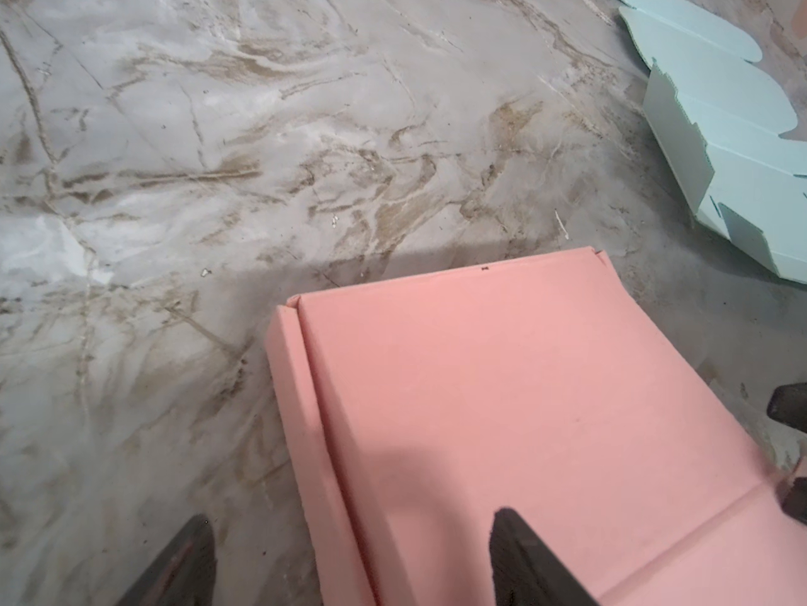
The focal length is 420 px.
I need to move sideways to line up with the pink paper box at 474,391, and the move is 1.6 inches to the right.
For the fingertips to be even with the pink paper box at 474,391, the arm must advance 1.8 inches.
